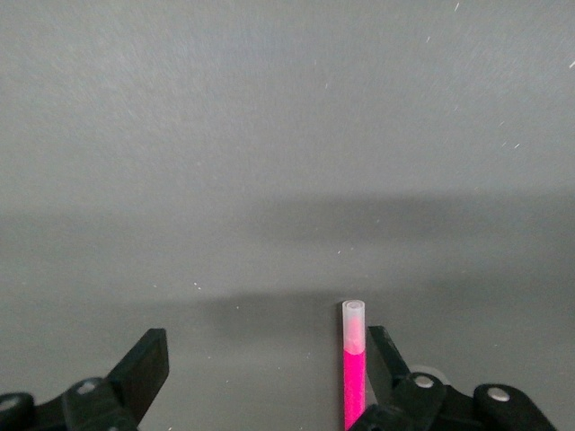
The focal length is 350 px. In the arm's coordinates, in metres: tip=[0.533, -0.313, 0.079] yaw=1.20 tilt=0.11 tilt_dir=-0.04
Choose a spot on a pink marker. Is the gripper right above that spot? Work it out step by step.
Pink marker: pixel (354, 309)
Spot straight below the gripper: (271, 288)
Offset right in the image ≈ 0.055 m
Offset up in the image ≈ -0.012 m
Image right, in the arm's axes = (cos(yaw), sin(yaw)) = (cos(1.20), sin(1.20)) = (0.362, 0.932)
Image up, in the arm's axes = (-sin(yaw), cos(yaw)) = (-0.932, 0.362)
Move = offset right × image right + offset up × image up = 0.055 × (0.362, 0.932) + (-0.012) × (-0.932, 0.362) = (0.031, 0.047) m
New position = tip + move = (0.533, -0.313) + (0.031, 0.047) = (0.564, -0.266) m
Length of the move = √(0.031² + 0.047²) = 0.056 m
Lined up (within 0.02 m)? 0.056 ≥ 0.02, so no
